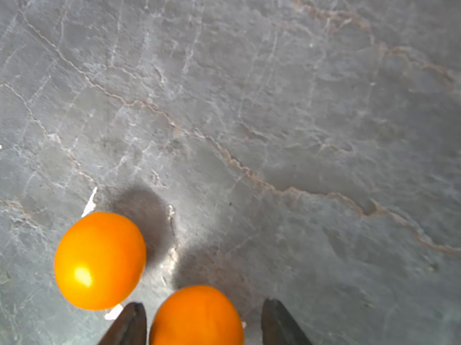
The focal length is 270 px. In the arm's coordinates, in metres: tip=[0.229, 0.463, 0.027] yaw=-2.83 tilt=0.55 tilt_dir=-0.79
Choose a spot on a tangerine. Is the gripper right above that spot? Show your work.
Tangerine: at (196, 343)
Spot straight below the gripper: (204, 315)
Gap right in the picture ≈ 0.000 m
Gap up in the picture ≈ -0.002 m
Picture right, in the arm's axes = (cos(yaw), sin(yaw)) = (cos(-2.83), sin(-2.83)) = (-0.952, -0.307)
Picture up, in the arm's axes = (-sin(yaw), cos(yaw)) = (0.307, -0.952)
Move = gap right × picture right + gap up × picture up = 0.000 × (-0.952, -0.307) + (-0.002) × (0.307, -0.952) = (-0.001, 0.002) m
Target = tip + move = (0.229, 0.463) + (-0.001, 0.002) = (0.228, 0.465) m
Length of the move = √((-0.001)² + 0.002²) = 0.002 m
Lined up (within 0.02 m)? 0.002 < 0.02, so yes
